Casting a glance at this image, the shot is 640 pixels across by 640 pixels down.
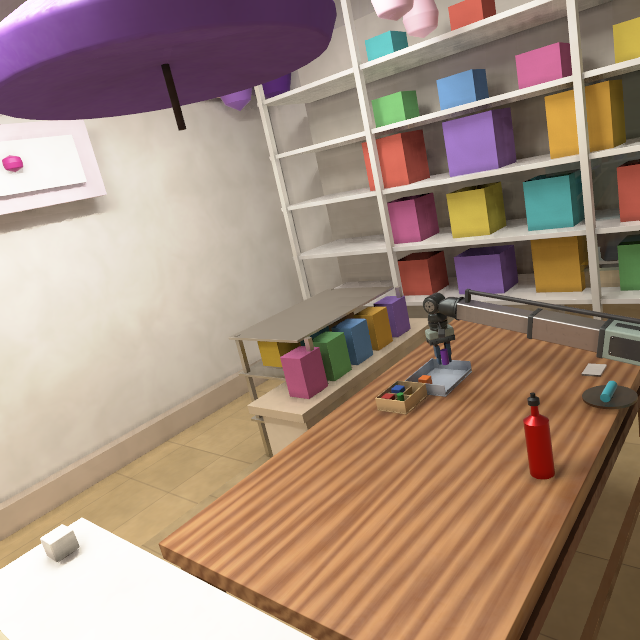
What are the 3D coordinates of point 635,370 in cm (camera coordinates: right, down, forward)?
(104.6, 16.7, 180.0)

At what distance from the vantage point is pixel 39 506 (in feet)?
11.285

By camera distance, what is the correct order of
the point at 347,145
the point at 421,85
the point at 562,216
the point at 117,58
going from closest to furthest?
the point at 117,58 → the point at 562,216 → the point at 421,85 → the point at 347,145

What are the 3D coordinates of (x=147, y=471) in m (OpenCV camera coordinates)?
(-1.185, 1.041, 3.730)

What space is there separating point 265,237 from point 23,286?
216.8 centimetres

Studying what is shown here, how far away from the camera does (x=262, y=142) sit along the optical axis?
196.19 inches

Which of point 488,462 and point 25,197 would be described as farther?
point 25,197

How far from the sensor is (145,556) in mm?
621

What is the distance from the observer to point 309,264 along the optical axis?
5379 mm

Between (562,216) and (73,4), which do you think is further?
(562,216)

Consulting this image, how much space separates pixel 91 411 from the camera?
3.783m

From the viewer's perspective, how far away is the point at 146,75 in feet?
6.656

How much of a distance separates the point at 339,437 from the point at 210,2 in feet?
4.346

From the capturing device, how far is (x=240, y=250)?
479.6 centimetres

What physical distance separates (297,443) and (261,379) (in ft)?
10.144

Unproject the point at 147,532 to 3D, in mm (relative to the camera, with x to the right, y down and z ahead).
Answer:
(-962, 1185, 3027)

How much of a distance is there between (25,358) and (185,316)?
1239mm

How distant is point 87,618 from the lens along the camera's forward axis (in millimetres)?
544

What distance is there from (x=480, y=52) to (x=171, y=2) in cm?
280.8

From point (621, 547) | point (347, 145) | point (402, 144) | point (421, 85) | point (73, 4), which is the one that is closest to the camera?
point (73, 4)

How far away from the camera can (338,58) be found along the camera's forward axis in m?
4.256

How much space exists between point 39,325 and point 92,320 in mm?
355

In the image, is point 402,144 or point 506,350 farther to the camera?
point 402,144
